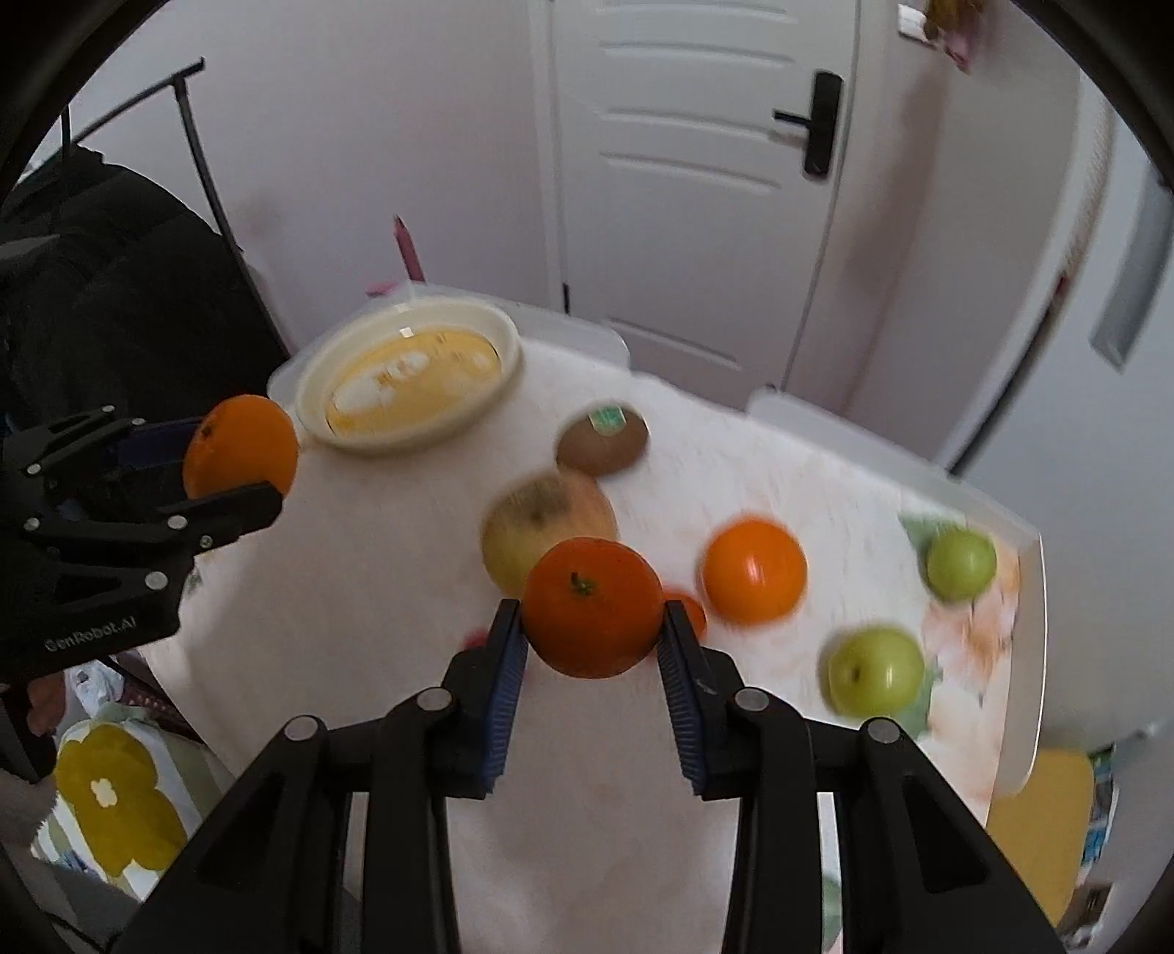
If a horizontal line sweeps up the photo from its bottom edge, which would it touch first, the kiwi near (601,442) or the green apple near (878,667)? The green apple.
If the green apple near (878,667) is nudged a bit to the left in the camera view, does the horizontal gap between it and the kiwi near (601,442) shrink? Yes.
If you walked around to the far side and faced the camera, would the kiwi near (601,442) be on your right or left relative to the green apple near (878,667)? Right.
